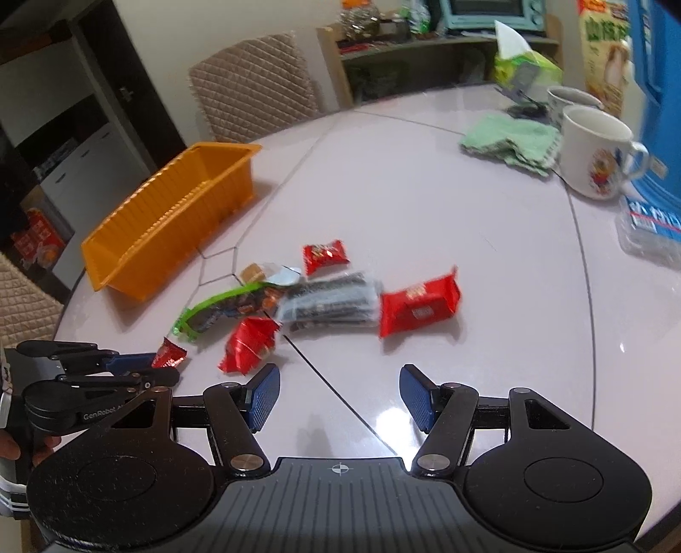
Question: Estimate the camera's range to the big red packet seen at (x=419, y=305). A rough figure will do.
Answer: ~0.21 metres

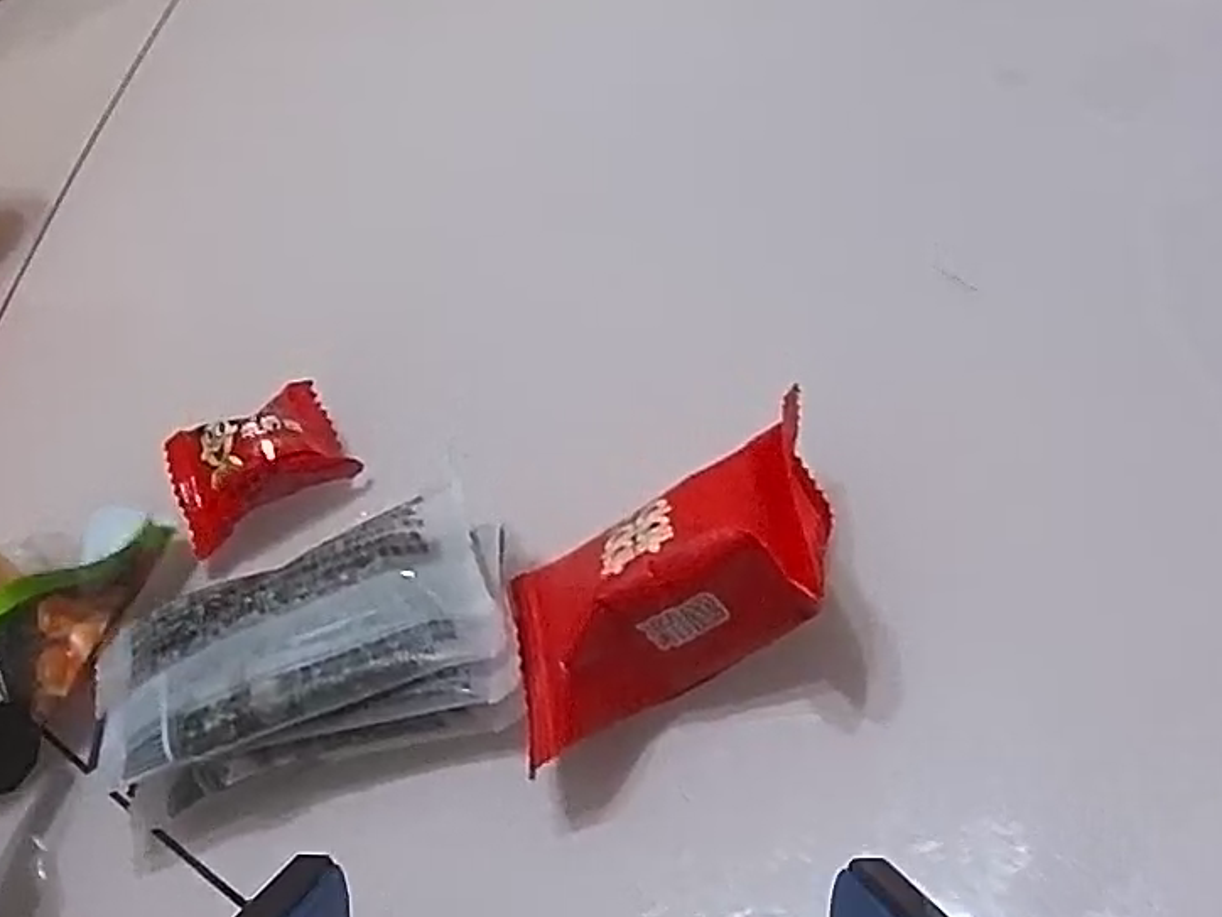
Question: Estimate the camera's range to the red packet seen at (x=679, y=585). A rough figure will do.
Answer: ~0.20 metres

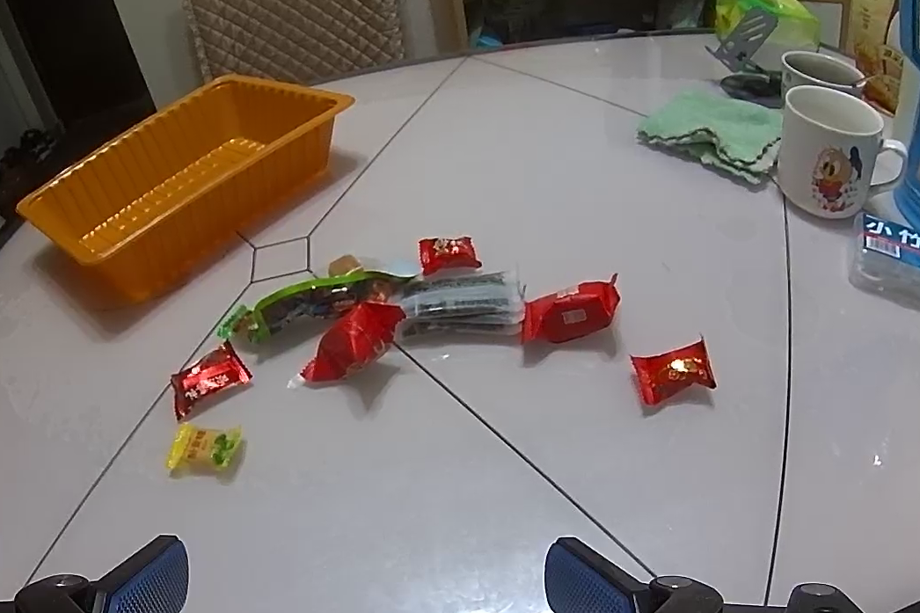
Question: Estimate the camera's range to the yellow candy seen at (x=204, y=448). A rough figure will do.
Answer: ~0.38 metres

